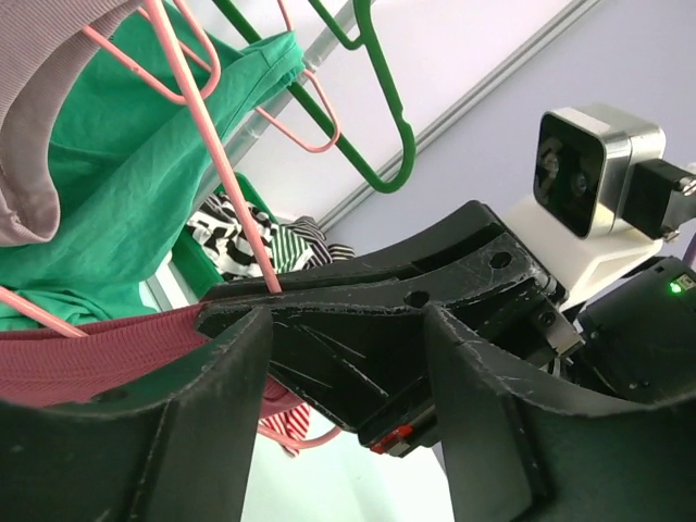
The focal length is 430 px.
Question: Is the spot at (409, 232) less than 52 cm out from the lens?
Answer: no

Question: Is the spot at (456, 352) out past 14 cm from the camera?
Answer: no

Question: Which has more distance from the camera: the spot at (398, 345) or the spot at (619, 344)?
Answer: the spot at (619, 344)

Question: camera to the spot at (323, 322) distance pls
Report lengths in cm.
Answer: 15.9 cm

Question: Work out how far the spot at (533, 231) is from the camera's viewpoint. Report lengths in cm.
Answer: 18.7 cm

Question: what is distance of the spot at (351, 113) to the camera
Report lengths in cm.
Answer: 83.0 cm

